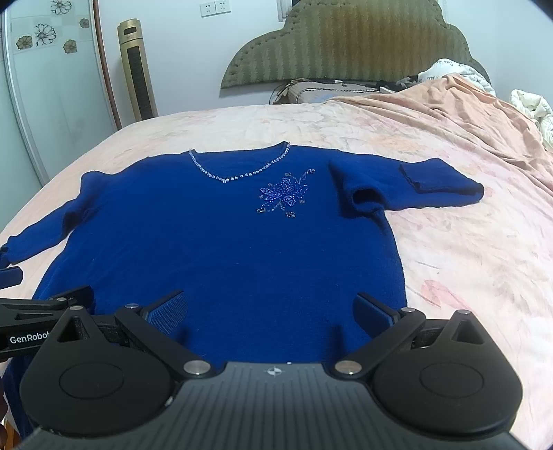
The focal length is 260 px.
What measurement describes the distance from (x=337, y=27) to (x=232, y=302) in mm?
1609

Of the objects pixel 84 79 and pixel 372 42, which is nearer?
pixel 84 79

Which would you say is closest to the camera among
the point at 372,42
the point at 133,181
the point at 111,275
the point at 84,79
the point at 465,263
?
the point at 465,263

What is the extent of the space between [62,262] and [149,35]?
1558mm

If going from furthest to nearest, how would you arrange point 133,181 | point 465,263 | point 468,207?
point 133,181
point 468,207
point 465,263

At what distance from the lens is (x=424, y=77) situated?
2.240ft

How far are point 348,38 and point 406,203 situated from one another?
1.452m

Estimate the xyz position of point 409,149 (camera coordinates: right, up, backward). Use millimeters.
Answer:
(251, 153, -414)

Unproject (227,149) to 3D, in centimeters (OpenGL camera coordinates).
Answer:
(-8.7, 15.6, -46.5)

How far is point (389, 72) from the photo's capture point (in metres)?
1.310

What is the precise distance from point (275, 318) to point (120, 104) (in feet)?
5.830

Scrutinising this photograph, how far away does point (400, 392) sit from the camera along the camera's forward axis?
0.045 metres

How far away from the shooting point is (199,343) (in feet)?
0.565

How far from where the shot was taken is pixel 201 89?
1.359m

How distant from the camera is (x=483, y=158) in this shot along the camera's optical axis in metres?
0.373

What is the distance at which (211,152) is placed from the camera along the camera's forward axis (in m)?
0.455

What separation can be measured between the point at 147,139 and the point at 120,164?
0.498ft

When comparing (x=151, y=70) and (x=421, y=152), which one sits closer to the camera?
(x=421, y=152)

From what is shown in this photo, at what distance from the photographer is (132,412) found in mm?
37

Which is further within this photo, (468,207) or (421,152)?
(421,152)

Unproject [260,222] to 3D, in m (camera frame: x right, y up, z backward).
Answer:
(-0.015, 0.011, -0.282)

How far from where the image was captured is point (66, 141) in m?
0.905

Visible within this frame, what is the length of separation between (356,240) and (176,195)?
24.2cm
